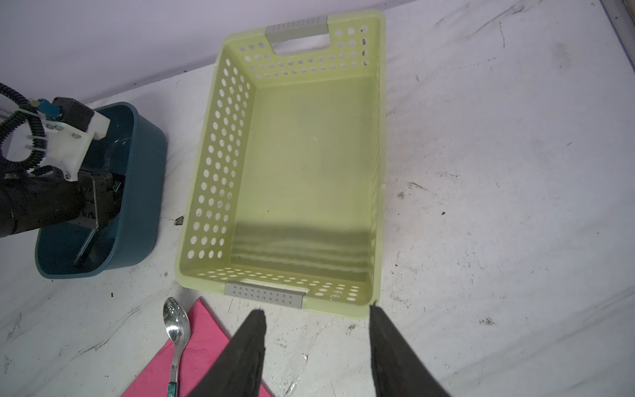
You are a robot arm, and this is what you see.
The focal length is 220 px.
### Which is closest to the camera between the spot at pixel (485, 133) and the spot at pixel (477, 367)?
A: the spot at pixel (477, 367)
B: the spot at pixel (485, 133)
A

### What is the true 3D distance from the spot at pixel (485, 133) to the white bracket at (65, 151)?
A: 9.5 inches
B: 20.1 inches
B

### Which of the two, the spot at pixel (63, 366) or the white bracket at (65, 151), is further from the camera?
A: the spot at pixel (63, 366)
B: the white bracket at (65, 151)
A

### Which is nearest the camera out of the spot at pixel (449, 111) and the spot at pixel (485, 380)?
A: the spot at pixel (485, 380)
B: the spot at pixel (449, 111)
A

### Roughly how far is the spot at pixel (485, 380) from the spot at pixel (449, 111) in the actual scene?
A: 10.8 inches
B: 5.4 inches
C: 21.5 inches
A

### What's the depth to the spot at pixel (368, 27)?
A: 10.1 inches
B: 5.0 inches
A

### How far does the spot at pixel (513, 58) lie from the point of view of this shot?
A: 10.9 inches
B: 34.9 inches
C: 6.1 inches
D: 19.5 inches
A

